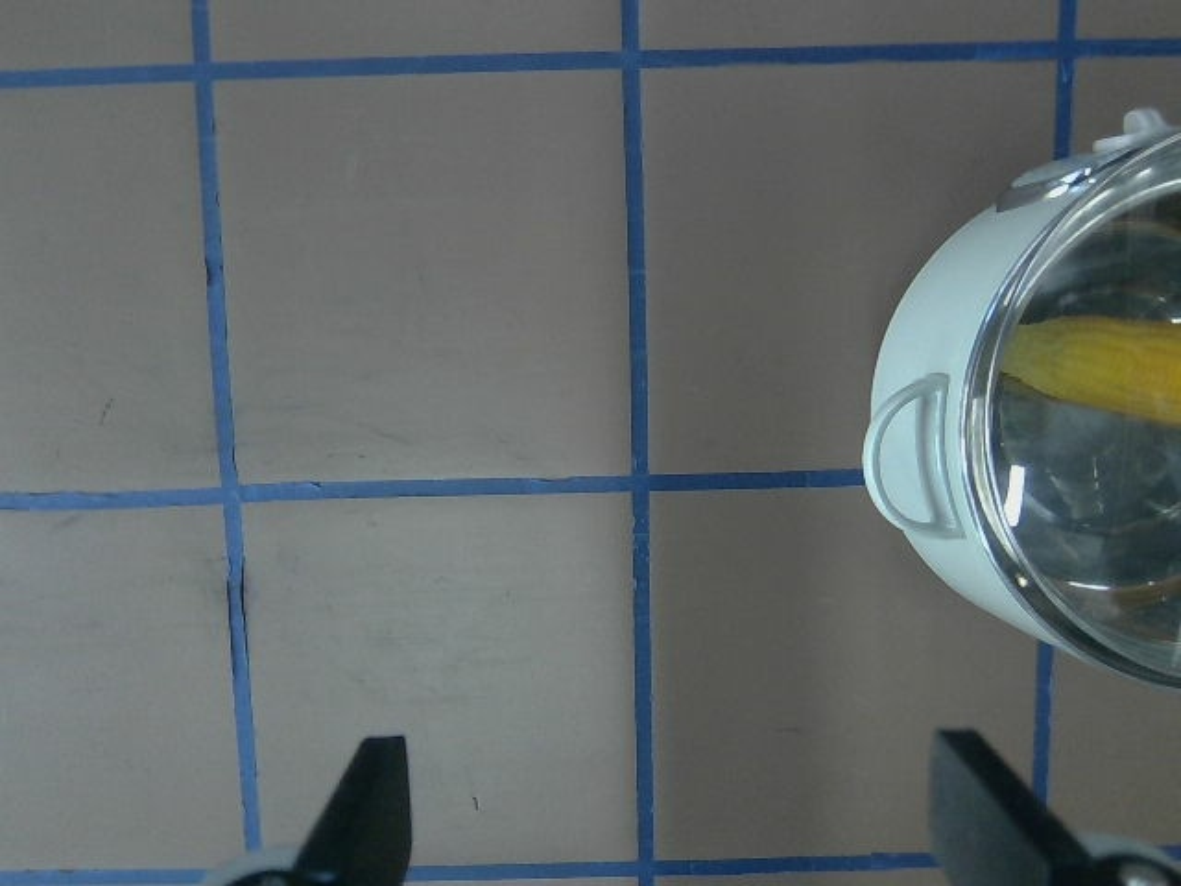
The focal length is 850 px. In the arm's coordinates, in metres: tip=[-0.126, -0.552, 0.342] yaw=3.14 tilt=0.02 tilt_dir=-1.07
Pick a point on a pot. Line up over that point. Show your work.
Pot: pixel (932, 370)
Spot straight below the gripper: (623, 495)
Gap right in the image ≈ 0.140 m
Gap up in the image ≈ 0.071 m
Image right, in the arm's axes = (cos(yaw), sin(yaw)) = (cos(3.14), sin(3.14)) = (-1.000, 0.002)
Image up, in the arm's axes = (-sin(yaw), cos(yaw)) = (-0.002, -1.000)
Move = gap right * image right + gap up * image up = 0.140 * (-1.000, 0.002) + 0.071 * (-0.002, -1.000) = (-0.140, -0.071) m
New position = tip + move = (-0.126, -0.552) + (-0.140, -0.071) = (-0.266, -0.623) m
Length of the move = sqrt((-0.140)^2 + (-0.071)^2) = 0.157 m
Lined up before the move (within 0.02 m)? 0.157 >= 0.02, so no
